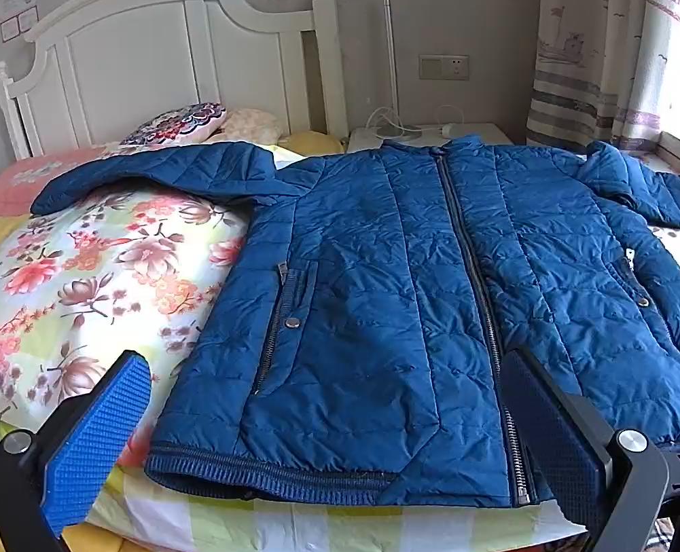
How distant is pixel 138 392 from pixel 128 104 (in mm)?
1593

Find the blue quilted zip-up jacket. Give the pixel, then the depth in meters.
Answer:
(460, 304), 0.364 meters

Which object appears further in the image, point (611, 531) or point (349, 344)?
point (349, 344)

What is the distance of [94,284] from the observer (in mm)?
405

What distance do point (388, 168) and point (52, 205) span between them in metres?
0.553

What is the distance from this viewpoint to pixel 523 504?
0.697 ft

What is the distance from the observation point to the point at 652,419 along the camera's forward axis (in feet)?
0.718

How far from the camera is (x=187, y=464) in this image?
0.242 metres

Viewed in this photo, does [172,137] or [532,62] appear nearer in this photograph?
[172,137]

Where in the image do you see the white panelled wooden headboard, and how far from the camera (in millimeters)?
[161,58], 1242 millimeters

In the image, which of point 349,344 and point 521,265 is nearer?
point 349,344

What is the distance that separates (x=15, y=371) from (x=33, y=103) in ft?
5.428

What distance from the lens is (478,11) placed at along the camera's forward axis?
1.116m

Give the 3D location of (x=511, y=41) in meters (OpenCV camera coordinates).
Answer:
(0.583, -0.767, 1.161)

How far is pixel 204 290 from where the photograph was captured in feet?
1.474

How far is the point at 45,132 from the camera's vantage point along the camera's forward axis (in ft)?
4.669

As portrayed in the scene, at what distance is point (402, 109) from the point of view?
1338 millimetres

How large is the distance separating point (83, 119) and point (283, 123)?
0.852 m

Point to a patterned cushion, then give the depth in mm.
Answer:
[178,123], 1082 mm

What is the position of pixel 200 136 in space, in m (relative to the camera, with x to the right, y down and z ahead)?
(-0.397, -0.390, 1.098)
